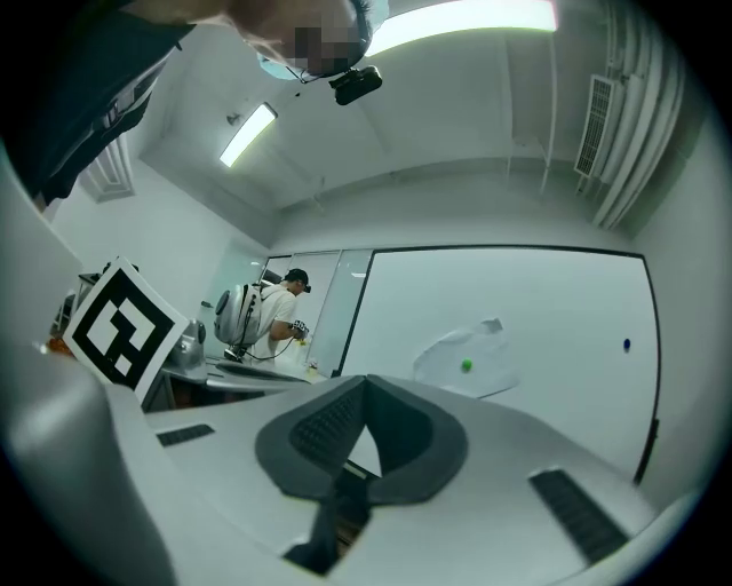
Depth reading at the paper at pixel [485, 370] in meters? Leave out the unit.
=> 0.42
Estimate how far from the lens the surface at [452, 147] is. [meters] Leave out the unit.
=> 1.47
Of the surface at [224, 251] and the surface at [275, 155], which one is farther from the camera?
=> surface at [224, 251]
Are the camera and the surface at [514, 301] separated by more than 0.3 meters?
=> yep
